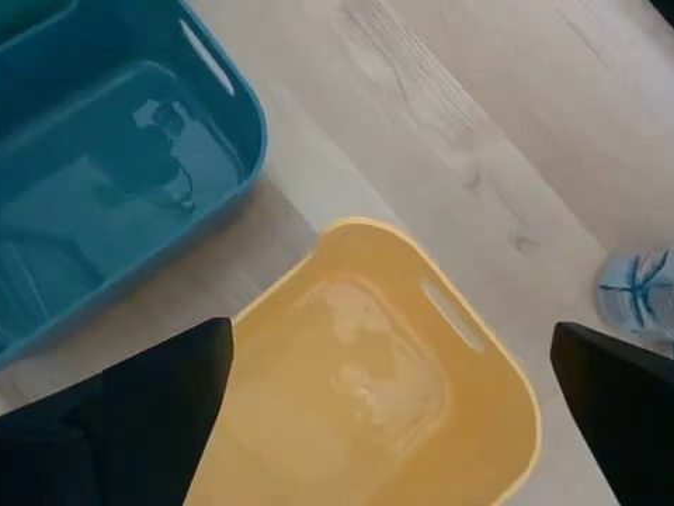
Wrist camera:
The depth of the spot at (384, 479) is 26.4 cm.
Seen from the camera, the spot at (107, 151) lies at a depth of 28.1 cm.
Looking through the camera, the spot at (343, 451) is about 26.6 cm away.
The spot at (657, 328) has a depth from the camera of 24.7 cm.
